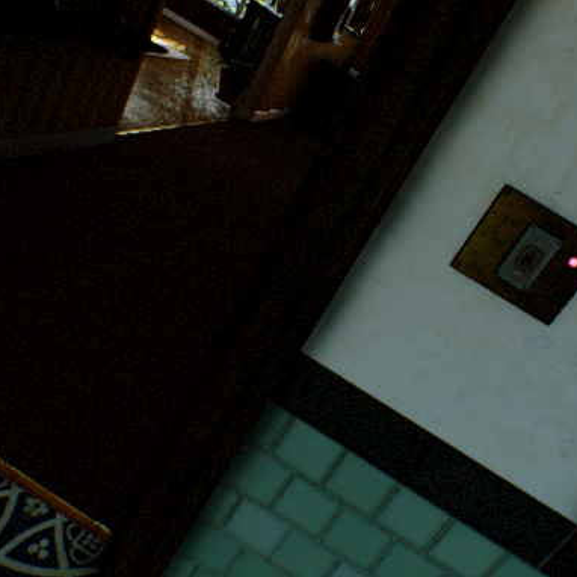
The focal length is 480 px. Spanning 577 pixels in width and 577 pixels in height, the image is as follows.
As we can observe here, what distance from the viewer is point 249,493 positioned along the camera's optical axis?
148 centimetres

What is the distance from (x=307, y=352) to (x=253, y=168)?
4.55 m

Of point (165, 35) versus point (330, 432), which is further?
point (165, 35)

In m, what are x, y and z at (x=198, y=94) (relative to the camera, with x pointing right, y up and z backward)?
(-1.27, 2.85, -6.93)

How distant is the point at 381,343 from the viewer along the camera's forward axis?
1166mm

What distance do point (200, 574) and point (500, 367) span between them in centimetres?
114

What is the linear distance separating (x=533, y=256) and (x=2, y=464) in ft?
6.26

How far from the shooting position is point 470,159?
935 millimetres

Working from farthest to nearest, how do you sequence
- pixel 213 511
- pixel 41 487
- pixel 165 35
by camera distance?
pixel 165 35
pixel 41 487
pixel 213 511

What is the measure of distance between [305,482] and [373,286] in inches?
23.9

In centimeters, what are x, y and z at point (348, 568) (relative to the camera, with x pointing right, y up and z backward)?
(18, -76, -147)

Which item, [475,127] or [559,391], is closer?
[475,127]

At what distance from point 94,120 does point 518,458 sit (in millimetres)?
3918

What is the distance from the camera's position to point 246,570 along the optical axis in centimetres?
159

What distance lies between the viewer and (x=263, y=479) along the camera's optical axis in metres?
1.44

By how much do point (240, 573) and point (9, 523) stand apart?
790 millimetres

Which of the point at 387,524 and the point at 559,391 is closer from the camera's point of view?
the point at 559,391

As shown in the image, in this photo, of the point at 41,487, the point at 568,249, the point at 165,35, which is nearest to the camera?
the point at 568,249

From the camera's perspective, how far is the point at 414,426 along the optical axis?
4.02ft

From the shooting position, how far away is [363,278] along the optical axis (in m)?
1.12

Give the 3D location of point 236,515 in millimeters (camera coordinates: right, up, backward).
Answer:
(-129, -628, -1526)

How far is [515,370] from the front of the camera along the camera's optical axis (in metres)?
1.08

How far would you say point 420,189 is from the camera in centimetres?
99
